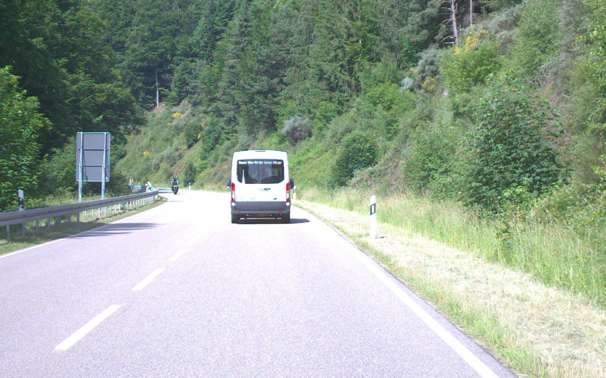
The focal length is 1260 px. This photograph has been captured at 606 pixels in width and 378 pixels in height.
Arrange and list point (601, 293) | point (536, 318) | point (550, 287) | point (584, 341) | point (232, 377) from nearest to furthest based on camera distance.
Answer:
point (232, 377)
point (584, 341)
point (536, 318)
point (601, 293)
point (550, 287)

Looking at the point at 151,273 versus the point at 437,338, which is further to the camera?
the point at 151,273

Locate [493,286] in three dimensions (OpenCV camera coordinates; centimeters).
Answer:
(263, 134, 1737)

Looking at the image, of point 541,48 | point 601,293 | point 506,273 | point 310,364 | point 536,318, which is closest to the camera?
point 310,364

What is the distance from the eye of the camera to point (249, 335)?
12116 millimetres

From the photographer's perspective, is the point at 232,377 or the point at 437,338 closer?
the point at 232,377

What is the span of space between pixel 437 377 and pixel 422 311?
4.76 meters

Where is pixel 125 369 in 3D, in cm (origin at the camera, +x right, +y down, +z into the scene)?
(-141, 143, 1000)

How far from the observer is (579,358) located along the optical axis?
33.2 ft

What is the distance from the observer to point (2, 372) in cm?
975

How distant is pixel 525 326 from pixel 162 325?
368 cm

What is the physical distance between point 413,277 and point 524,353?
8.81 meters

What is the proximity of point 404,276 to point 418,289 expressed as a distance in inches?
80.7

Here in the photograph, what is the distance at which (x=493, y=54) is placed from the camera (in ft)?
198

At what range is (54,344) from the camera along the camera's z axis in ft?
37.3

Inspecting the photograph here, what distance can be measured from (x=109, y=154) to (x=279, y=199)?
1839 centimetres

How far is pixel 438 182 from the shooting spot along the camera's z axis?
49.2 m

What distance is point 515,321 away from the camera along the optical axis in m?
12.9

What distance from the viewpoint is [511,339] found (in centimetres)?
1162

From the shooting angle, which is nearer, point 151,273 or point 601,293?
point 601,293

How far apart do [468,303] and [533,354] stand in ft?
13.8

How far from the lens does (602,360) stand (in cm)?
1018

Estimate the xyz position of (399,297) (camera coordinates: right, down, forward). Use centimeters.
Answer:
(123, 137, 1599)
